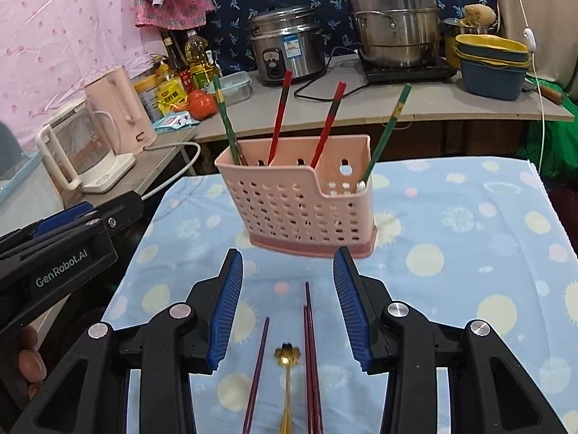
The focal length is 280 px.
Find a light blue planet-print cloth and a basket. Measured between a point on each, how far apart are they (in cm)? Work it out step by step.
Light blue planet-print cloth: pixel (472, 239), depth ≈ 32.2 cm
Basket: pixel (284, 206), depth ≈ 34.5 cm
Gap across the image ≈ 25.9 cm
Depth gap = 34.5 − 32.2 = 2.3 cm
Total distance = √(gap across the image² + depth gap²) = √(25.9² + 2.3²) = 26.0 cm
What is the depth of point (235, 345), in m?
0.297
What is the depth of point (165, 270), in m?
0.422
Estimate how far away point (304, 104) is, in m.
0.759
